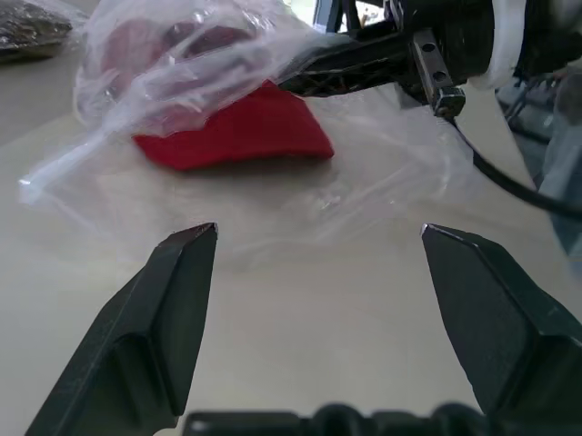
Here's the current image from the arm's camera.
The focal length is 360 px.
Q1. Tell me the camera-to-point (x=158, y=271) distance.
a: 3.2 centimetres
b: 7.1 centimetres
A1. b: 7.1 centimetres

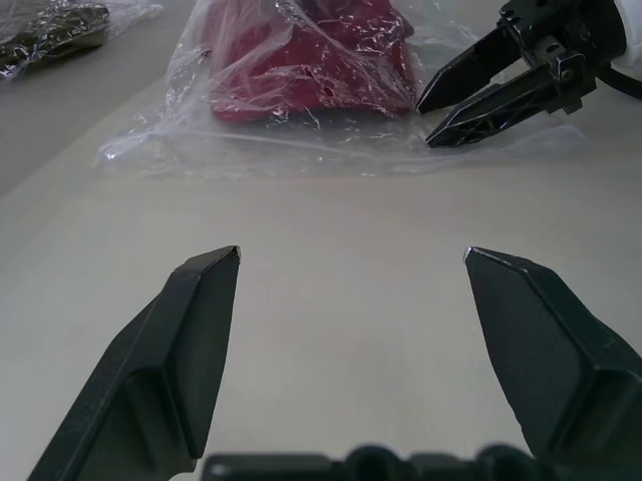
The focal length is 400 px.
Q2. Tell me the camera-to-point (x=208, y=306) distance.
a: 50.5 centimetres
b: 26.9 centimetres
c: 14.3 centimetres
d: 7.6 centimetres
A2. d: 7.6 centimetres

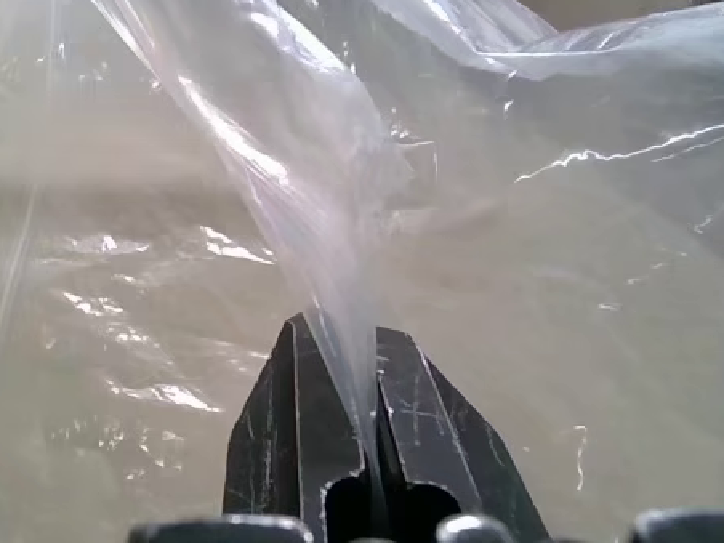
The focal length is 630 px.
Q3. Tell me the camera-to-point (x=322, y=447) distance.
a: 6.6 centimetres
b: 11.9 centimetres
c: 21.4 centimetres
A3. a: 6.6 centimetres

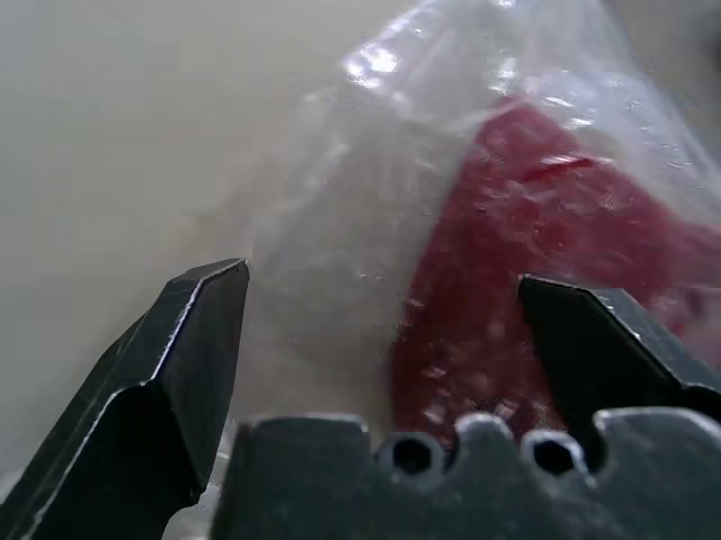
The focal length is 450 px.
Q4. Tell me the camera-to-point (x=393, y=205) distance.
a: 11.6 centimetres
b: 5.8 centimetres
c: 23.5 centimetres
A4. a: 11.6 centimetres

